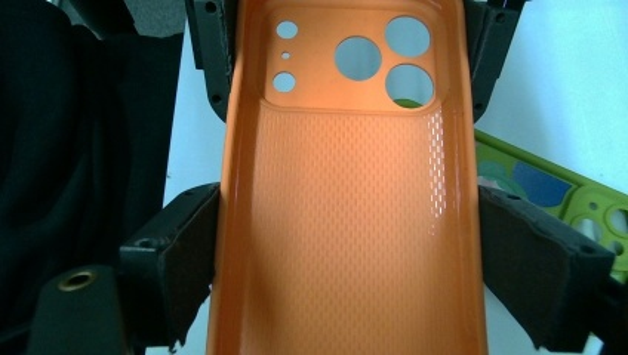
<question>Depth check: which is nearer the camera, the surface at (446, 194) or the surface at (532, 184)?</question>
<answer>the surface at (446, 194)</answer>
<question>Depth check: which is nearer the camera, the surface at (165, 46) or the surface at (255, 203)?</question>
<answer>the surface at (255, 203)</answer>
<question>Depth check: which is nearer the camera, the surface at (225, 182) or the surface at (627, 154)?</question>
<answer>the surface at (225, 182)</answer>
<question>how far away is the surface at (479, 224) from the camera in this shot
(Unit: metres)</question>
<answer>0.080 m</answer>
<question>Using depth, how far is the surface at (532, 184) from the surface at (225, 182)? (Unit: metres)</question>
<answer>0.168 m</answer>
